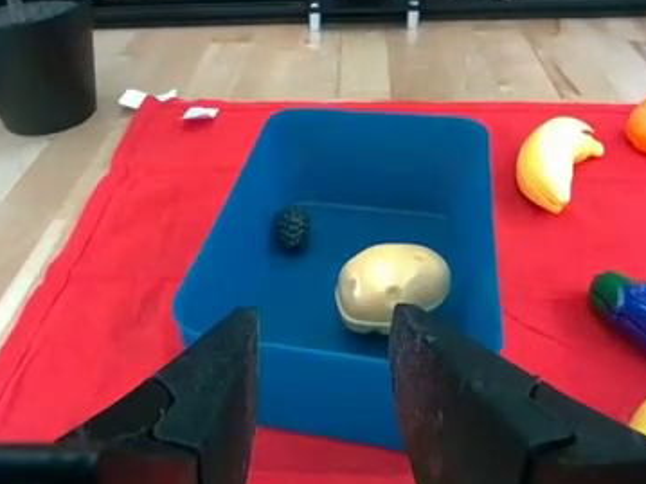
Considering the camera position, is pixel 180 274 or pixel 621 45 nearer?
pixel 180 274

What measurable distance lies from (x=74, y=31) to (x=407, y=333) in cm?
44.0

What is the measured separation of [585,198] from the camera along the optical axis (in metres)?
0.386

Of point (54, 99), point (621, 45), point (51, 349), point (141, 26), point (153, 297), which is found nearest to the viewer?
point (51, 349)

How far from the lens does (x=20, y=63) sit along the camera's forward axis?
41.9 cm

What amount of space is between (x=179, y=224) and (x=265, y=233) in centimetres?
7.0

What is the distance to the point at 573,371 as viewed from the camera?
0.918 feet

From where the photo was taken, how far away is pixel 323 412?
0.237m

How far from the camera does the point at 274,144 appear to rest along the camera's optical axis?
1.139 feet

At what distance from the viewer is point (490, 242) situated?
0.848 ft

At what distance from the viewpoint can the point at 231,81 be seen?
542mm

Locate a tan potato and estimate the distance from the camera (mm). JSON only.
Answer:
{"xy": [394, 285], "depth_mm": 282}

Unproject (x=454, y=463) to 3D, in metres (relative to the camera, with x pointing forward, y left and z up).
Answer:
(0.079, -0.017, -0.029)

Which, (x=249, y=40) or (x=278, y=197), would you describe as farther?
(x=249, y=40)

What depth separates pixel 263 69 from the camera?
563mm

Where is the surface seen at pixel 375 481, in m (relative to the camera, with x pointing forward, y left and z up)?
(0.238, -0.020, -0.096)

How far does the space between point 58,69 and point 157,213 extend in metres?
0.163

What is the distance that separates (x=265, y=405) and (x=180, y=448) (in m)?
0.192
